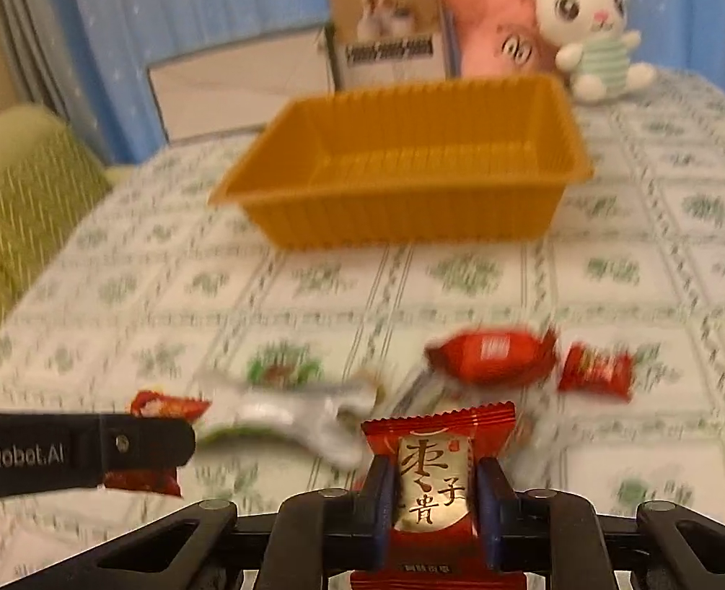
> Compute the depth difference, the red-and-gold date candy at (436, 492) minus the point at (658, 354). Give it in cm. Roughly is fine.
Approximately -14 cm
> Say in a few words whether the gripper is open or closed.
Closed on a packet
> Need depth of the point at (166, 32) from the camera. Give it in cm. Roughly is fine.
Approximately 114 cm
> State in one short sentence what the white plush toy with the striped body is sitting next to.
The white plush toy is next to a pink plush toy.
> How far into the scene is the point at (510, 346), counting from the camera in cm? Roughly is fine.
Approximately 25 cm
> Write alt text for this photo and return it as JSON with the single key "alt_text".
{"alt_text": "A gripper holds a red and gold packet above a patterned tablecloth scattered with wrapped snacks, with a yellow-orange tray and plush toys behind."}
